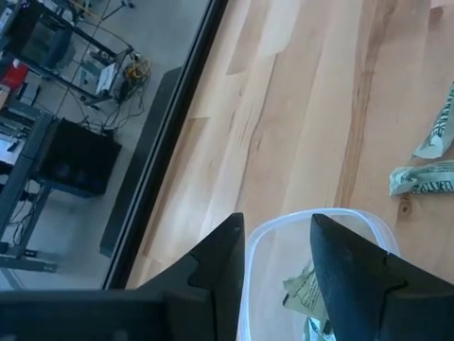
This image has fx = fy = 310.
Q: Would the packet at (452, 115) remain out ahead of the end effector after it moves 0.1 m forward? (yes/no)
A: no
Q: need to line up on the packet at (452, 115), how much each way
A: right by 0.108 m and up by 0.027 m
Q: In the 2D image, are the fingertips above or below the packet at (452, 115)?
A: below
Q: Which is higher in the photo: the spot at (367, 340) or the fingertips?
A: the fingertips
